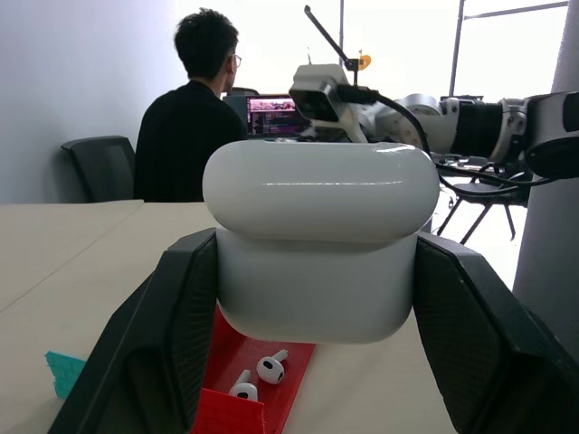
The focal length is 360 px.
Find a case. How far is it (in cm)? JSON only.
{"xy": [317, 244], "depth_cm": 8.6}
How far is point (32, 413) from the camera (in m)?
0.266
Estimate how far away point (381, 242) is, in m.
0.084
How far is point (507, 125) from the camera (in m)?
0.344
